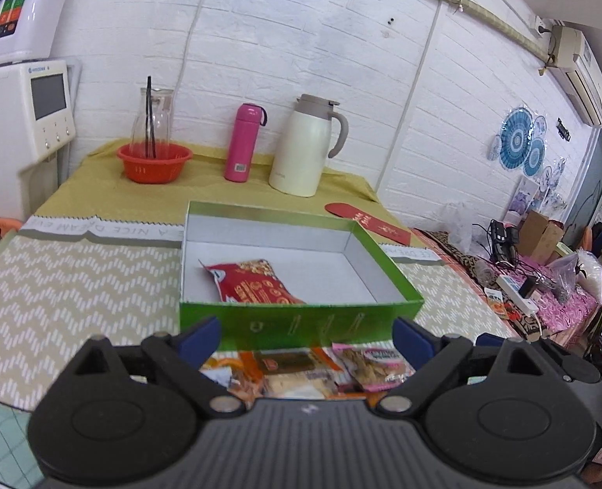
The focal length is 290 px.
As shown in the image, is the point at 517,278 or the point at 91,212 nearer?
the point at 91,212

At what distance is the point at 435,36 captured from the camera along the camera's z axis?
0.68 meters

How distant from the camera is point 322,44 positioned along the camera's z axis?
2.124ft

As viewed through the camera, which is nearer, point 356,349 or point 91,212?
point 356,349

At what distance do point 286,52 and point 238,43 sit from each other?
5.07 inches

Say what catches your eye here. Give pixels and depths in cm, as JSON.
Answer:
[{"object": "cream thermos jug", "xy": [305, 144], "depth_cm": 68.3}, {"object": "zigzag-patterned tablecloth", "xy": [81, 285], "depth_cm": 27.8}, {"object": "red plastic basket", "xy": [154, 162], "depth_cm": 52.4}, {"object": "pink flask", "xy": [242, 143], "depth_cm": 67.2}]

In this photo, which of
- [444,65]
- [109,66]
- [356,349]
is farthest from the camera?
[444,65]

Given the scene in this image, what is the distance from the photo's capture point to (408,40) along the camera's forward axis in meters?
0.69

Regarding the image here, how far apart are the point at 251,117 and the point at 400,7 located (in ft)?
1.90

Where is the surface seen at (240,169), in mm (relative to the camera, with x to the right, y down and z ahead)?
(-151, -186, 702)

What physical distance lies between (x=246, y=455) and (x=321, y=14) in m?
0.86

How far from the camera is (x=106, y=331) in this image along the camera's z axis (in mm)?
243

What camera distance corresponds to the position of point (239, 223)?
17.00 inches

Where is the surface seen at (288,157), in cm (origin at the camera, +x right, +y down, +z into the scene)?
(-3.1, -21.7, 70.4)

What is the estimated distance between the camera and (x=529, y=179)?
1.17 meters

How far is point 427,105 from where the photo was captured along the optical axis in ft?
2.69

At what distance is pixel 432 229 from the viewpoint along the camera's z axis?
3.707ft

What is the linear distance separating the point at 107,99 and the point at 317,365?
0.77m
